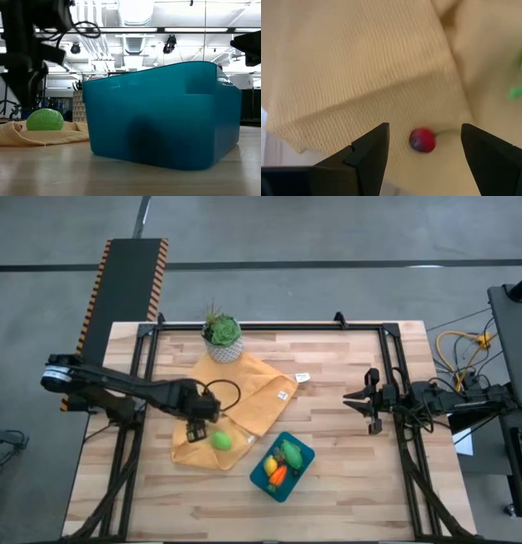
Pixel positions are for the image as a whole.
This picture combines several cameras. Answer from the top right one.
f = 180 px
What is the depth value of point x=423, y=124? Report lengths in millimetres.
172
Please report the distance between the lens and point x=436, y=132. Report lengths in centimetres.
17.3
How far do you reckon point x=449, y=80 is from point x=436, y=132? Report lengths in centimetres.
5.7
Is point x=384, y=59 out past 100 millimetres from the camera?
Yes
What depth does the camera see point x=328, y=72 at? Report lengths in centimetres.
18.1
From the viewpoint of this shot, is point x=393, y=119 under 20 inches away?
Yes
